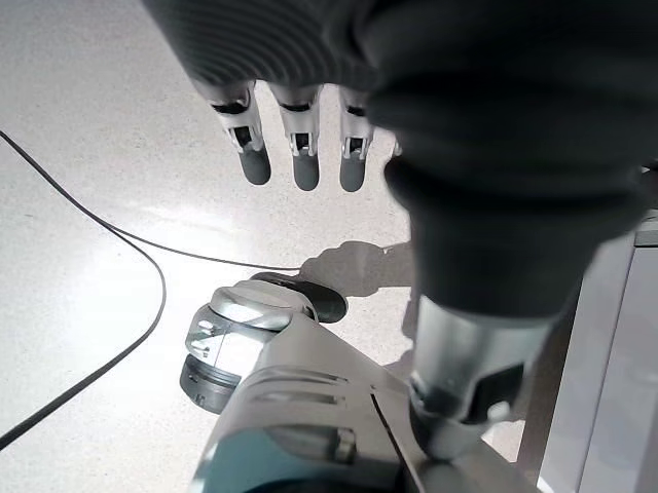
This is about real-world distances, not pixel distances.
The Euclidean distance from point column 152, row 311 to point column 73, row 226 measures 8.5 inches.
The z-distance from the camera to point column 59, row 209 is 23.3 inches.
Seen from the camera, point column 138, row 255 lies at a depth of 23.5 inches.
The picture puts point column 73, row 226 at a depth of 23.4 inches.
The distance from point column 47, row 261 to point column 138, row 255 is 6.6 inches.
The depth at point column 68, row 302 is 23.5 inches.
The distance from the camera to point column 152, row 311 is 23.6 inches.
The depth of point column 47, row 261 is 23.4 inches.
